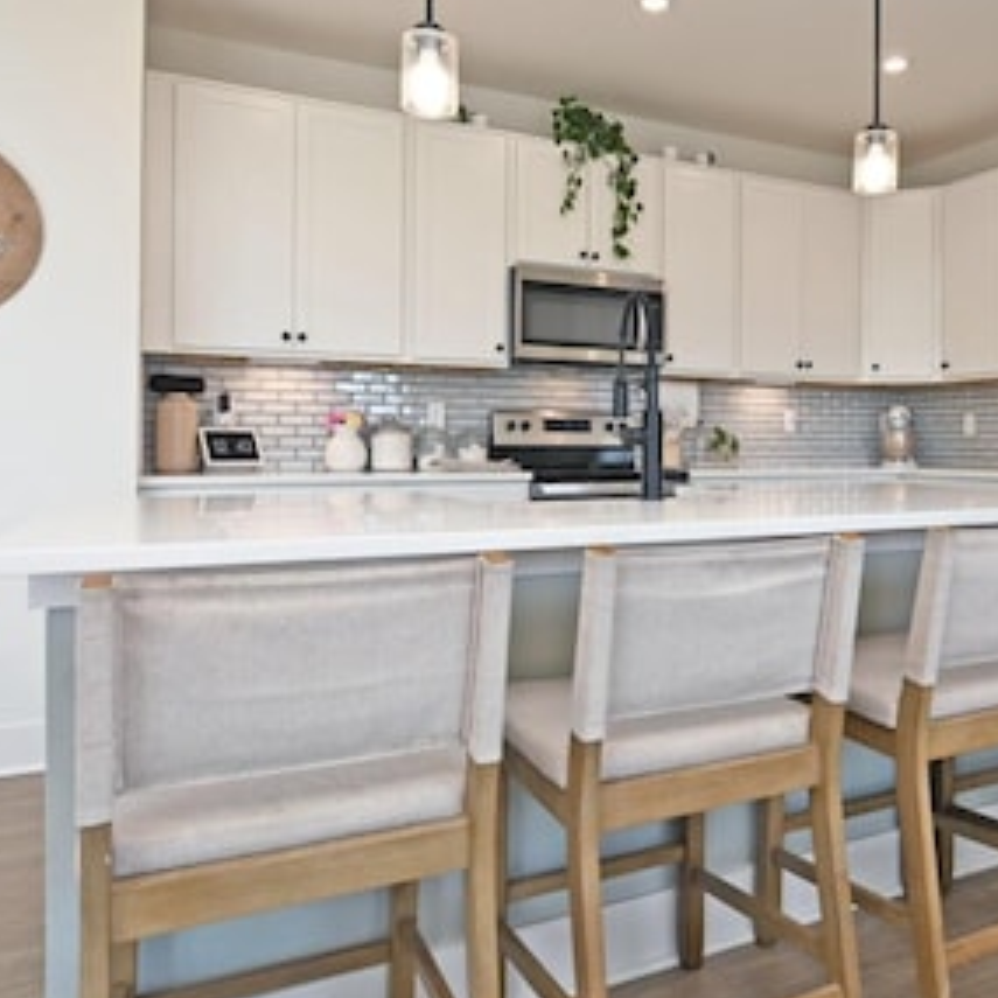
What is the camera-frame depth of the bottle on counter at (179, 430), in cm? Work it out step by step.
Edges: (176, 372), (176, 475)
Real span parallel to the image plane ≈ 39.4 cm
Span in the image = 475 − 372 = 103 px
Focal length ≈ 960 px
Depth = focal length × real span ÷ span in the image = 960 × 39.4 ÷ 103 = 367.2 cm
